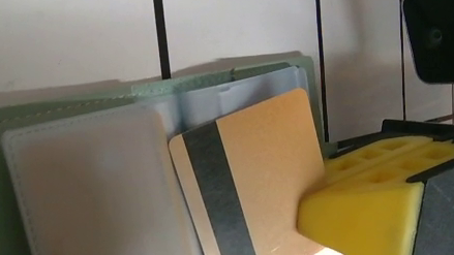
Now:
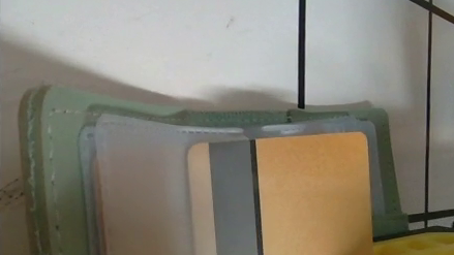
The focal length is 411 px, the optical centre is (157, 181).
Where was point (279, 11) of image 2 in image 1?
out of view
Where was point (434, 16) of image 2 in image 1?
out of view
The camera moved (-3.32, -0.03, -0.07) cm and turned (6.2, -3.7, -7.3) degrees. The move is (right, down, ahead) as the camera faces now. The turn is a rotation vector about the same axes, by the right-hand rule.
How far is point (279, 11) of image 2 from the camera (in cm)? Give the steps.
Match in image 1: out of view, so can't triangulate
Depth ≈ 12.9 cm
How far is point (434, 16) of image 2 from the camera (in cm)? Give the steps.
Match in image 1: out of view, so can't triangulate
Depth ≈ 19.6 cm
